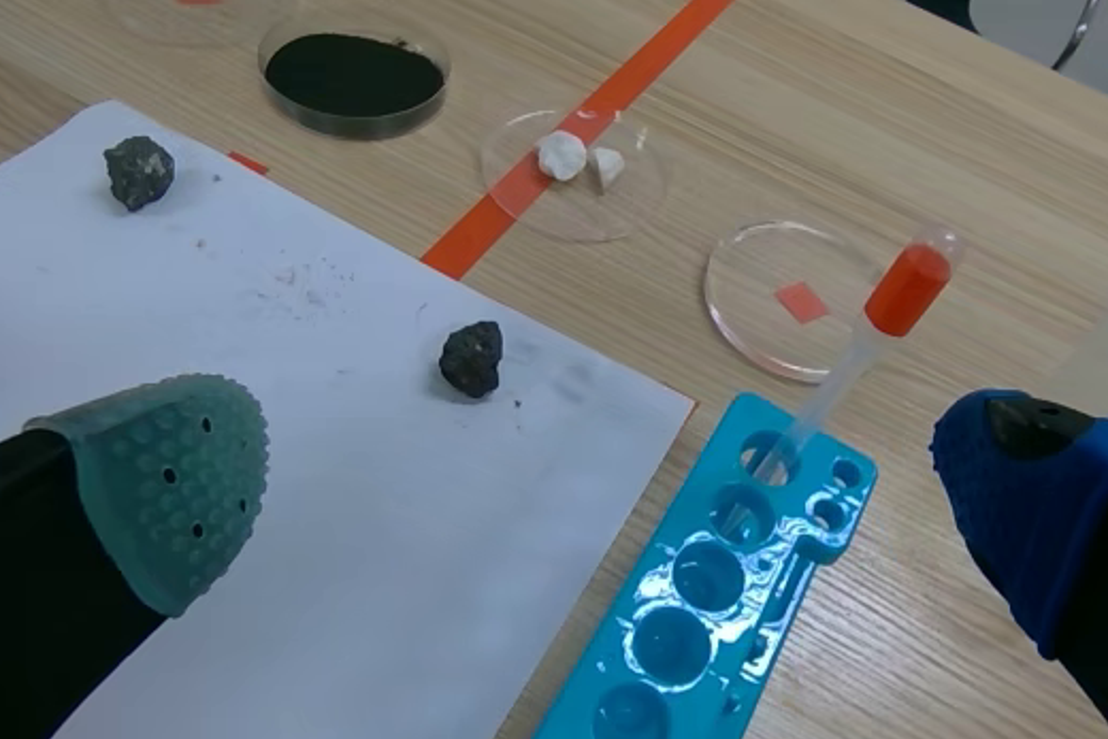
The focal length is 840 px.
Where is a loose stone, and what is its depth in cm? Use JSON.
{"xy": [135, 169], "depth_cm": 33.2}
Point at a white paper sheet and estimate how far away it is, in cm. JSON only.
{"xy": [307, 444], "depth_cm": 30.2}
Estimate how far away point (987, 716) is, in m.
0.299
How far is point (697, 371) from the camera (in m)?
0.357
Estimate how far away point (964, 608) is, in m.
0.321
